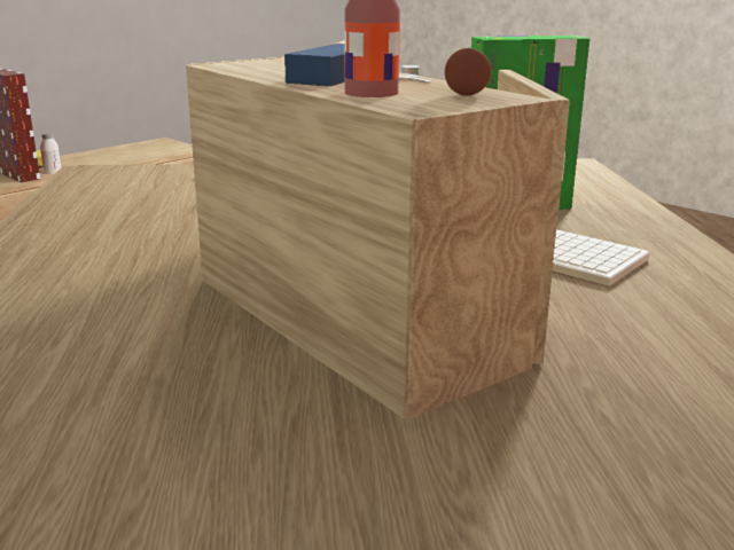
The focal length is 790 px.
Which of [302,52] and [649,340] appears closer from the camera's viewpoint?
[302,52]

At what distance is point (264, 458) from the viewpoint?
2.187ft

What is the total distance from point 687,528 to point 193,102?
689 mm

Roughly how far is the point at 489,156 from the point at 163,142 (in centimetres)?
223.0

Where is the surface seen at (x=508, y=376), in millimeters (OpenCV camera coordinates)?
(143, 102, 797)

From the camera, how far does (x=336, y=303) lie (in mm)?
776

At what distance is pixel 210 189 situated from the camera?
3.127 ft

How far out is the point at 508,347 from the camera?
78.3 centimetres

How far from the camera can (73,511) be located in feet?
1.975

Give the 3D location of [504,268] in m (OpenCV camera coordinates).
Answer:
(0.128, -0.006, 0.742)

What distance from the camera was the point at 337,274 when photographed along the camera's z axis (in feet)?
2.503

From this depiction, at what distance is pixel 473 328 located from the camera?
0.741 metres

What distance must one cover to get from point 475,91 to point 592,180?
857mm

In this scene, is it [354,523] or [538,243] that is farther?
[538,243]

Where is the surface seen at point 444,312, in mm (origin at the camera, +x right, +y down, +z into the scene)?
(69, 33, 710)

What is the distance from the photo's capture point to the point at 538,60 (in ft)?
4.030

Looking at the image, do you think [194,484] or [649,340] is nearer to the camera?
[194,484]

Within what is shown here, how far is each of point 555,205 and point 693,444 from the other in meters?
0.247

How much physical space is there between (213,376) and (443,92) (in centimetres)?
36.0

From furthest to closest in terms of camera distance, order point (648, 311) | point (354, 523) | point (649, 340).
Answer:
point (648, 311)
point (649, 340)
point (354, 523)

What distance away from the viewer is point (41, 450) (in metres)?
0.675

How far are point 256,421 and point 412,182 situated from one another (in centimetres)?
26.1

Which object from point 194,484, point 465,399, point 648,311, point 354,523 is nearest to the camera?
point 354,523
